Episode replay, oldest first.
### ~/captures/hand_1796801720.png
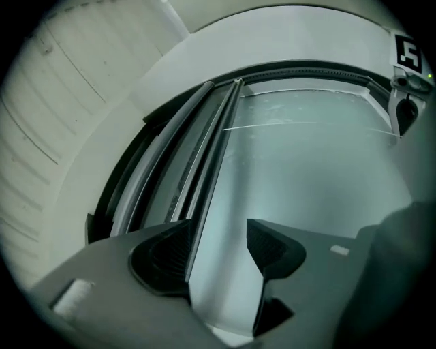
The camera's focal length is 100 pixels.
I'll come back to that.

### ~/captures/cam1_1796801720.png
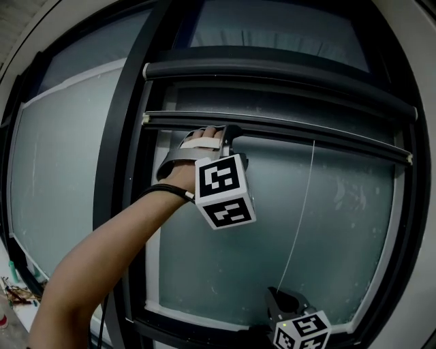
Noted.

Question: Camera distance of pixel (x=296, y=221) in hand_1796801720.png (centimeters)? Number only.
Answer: 16.7

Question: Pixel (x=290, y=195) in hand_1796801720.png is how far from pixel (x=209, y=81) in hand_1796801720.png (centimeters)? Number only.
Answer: 71.4

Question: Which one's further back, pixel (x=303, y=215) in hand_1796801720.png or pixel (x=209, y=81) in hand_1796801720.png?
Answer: pixel (x=209, y=81) in hand_1796801720.png

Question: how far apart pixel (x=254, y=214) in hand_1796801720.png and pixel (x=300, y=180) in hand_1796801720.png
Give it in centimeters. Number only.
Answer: 13.3

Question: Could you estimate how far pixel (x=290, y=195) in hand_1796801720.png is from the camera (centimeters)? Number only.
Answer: 19.9

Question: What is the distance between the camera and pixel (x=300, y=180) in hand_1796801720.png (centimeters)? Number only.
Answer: 20.3

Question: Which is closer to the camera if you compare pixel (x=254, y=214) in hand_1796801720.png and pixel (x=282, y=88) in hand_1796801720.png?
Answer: pixel (x=254, y=214) in hand_1796801720.png

